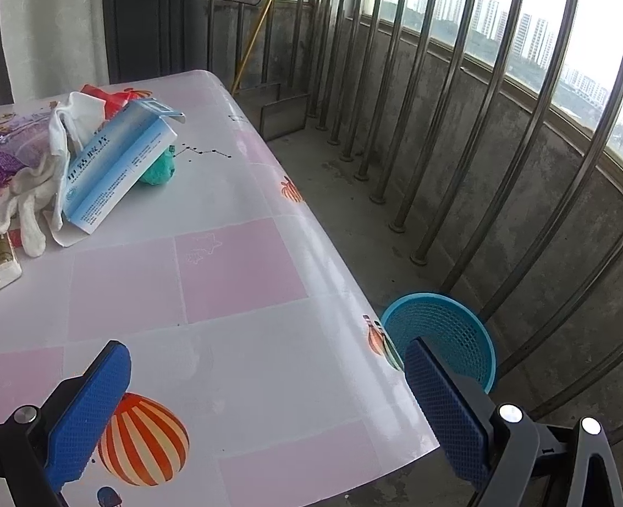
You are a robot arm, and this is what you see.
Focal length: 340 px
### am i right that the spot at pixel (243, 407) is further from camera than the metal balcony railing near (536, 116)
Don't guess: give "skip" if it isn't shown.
no

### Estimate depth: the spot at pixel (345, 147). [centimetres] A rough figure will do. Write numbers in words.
one hundred thirty-seven centimetres

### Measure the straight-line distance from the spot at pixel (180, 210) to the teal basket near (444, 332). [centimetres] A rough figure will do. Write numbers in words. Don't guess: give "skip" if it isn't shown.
fifty-six centimetres

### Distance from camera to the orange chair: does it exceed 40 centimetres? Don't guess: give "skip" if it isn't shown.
skip

